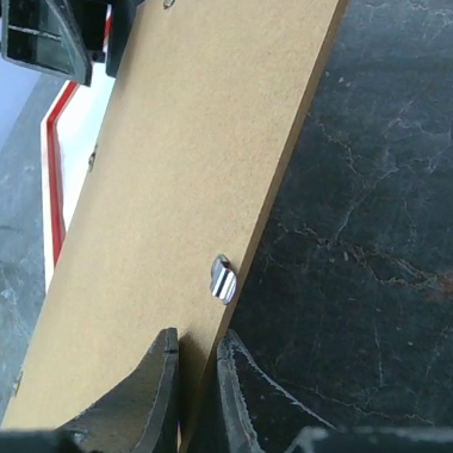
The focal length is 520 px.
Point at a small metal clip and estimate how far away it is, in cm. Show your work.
Pixel: (222, 273)
Opposite edges: (222, 302), (225, 258)
Apparent size = sqrt((225 - 222)^2 + (302 - 258)^2) = 44 px
Real size ≈ 1.2 cm
Distance from the camera = focal length * real size / apparent size = 520 * 1.2 / 44 = 14.2 cm
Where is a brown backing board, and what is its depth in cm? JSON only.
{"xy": [229, 51], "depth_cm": 17.5}
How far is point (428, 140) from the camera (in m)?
0.211
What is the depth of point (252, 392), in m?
0.095
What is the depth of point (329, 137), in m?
0.258
